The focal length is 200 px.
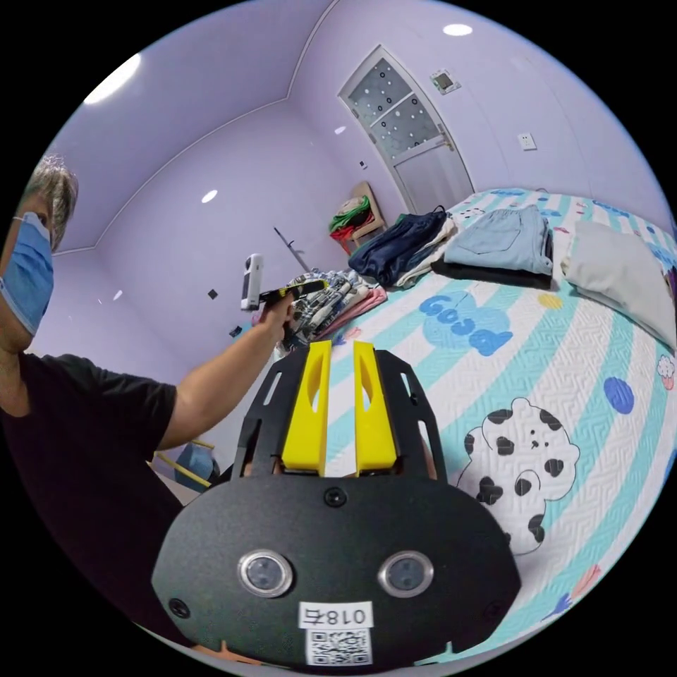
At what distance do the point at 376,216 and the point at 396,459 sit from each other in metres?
2.375

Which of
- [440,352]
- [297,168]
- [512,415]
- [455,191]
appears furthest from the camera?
[297,168]

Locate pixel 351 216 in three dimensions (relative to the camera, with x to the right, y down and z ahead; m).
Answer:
(0.112, -1.408, 1.906)

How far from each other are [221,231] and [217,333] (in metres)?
1.273

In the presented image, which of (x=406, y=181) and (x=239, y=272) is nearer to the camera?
(x=406, y=181)

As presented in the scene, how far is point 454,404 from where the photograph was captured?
26.4 centimetres

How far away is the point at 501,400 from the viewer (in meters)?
0.223

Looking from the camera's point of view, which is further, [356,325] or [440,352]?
[356,325]

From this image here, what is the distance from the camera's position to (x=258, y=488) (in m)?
0.045

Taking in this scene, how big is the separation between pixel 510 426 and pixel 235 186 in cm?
280.6

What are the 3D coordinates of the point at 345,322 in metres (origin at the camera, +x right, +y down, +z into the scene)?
(0.012, -0.067, 0.587)

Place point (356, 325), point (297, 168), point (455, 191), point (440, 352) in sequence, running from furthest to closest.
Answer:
point (297, 168)
point (455, 191)
point (356, 325)
point (440, 352)

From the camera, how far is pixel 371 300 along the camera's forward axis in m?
0.553

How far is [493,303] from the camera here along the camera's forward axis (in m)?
0.348

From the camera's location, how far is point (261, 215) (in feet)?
6.229

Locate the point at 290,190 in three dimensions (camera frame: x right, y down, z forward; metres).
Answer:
(-0.595, -1.796, 1.862)

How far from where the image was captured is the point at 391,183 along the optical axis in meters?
1.556

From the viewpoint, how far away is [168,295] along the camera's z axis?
1.878 m

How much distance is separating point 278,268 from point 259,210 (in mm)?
736

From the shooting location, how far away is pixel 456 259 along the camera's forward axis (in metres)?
0.457

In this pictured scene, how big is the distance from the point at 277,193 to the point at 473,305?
244.0 centimetres

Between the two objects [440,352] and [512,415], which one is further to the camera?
[440,352]

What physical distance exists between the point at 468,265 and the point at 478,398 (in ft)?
1.225
